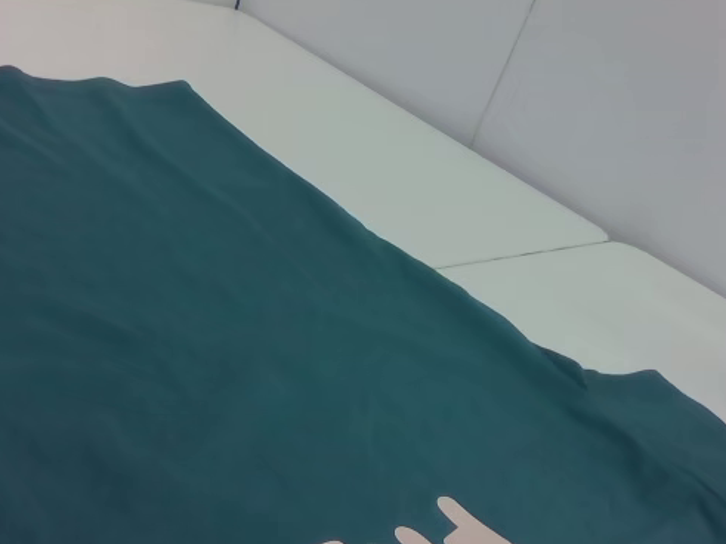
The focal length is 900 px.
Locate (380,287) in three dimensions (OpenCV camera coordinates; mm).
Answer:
(11, 10, 556)

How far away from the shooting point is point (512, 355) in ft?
1.758

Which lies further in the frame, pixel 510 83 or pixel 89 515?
pixel 510 83

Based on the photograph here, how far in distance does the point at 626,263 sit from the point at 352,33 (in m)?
0.440

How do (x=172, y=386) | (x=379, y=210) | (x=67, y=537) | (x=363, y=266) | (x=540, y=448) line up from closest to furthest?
(x=67, y=537) < (x=172, y=386) < (x=540, y=448) < (x=363, y=266) < (x=379, y=210)

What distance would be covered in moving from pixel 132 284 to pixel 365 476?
0.160 m

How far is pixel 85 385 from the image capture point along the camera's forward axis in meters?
0.369

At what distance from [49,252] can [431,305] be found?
231 millimetres

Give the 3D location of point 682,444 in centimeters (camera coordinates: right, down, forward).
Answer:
(17.8, 9.6, 51.2)

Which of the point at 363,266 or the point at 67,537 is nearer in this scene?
the point at 67,537

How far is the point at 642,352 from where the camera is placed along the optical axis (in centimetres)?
62.6

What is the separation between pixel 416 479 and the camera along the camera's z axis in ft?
1.297

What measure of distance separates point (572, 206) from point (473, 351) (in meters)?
0.419

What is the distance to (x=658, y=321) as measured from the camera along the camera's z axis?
697 millimetres

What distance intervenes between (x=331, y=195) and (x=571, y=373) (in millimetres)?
237

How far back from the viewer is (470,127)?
0.967 m

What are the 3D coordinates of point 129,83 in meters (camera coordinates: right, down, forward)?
(-0.193, -0.156, 0.742)

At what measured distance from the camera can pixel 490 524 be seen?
1.267 feet

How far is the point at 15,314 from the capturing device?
39.6cm

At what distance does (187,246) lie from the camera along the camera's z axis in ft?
1.690

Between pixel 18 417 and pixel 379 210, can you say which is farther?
pixel 379 210

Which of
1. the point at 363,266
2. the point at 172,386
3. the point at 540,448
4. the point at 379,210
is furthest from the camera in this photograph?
the point at 379,210

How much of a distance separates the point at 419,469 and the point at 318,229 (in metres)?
0.236
